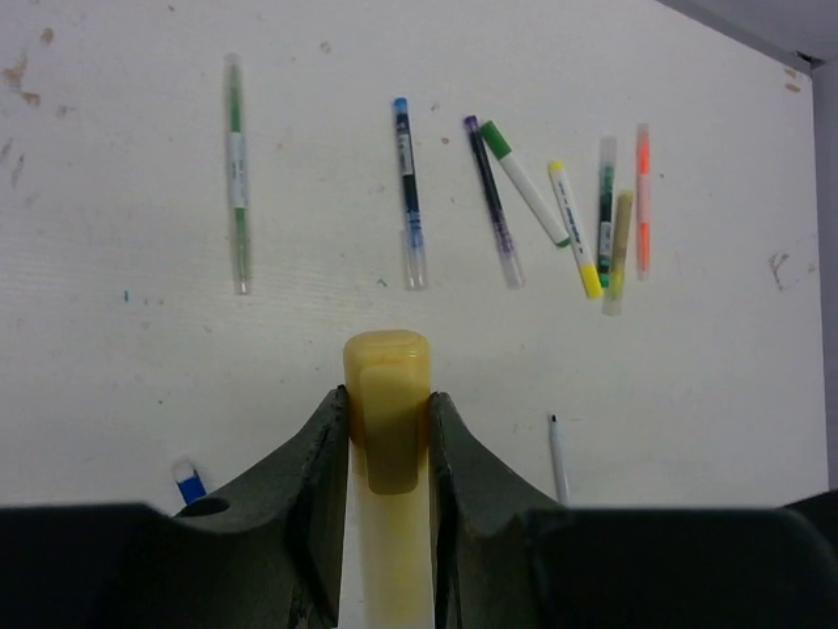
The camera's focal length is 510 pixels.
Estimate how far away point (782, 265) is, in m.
0.591
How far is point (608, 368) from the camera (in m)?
0.456
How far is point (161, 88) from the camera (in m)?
0.309
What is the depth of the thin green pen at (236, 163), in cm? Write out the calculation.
Actual span ≈ 15.7 cm
Edges: (233, 54), (241, 293)
Span in pixels = sqrt((241 - 233)^2 + (293 - 54)^2) = 239 px
Depth = focal length * actual span / span in pixels = 510 * 15.7 / 239 = 33.5 cm
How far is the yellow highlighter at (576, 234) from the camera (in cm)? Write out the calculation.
Actual span ≈ 12.4 cm
Edges: (554, 161), (596, 297)
Span in pixels = sqrt((596 - 554)^2 + (297 - 161)^2) = 142 px
Depth = focal length * actual span / span in pixels = 510 * 12.4 / 142 = 44.5 cm
